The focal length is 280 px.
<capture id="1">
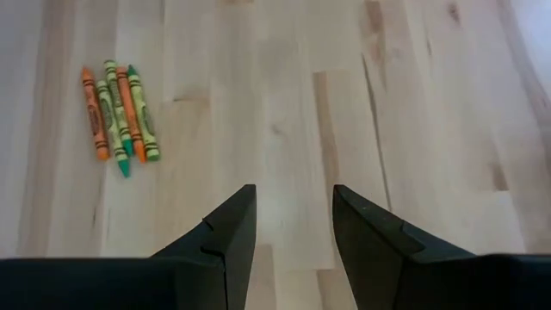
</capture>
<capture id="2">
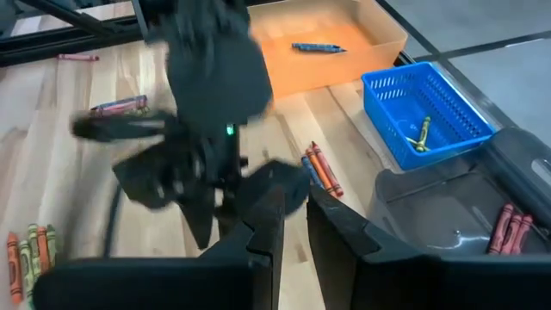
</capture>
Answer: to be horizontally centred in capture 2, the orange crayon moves right.
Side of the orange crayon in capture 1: left.
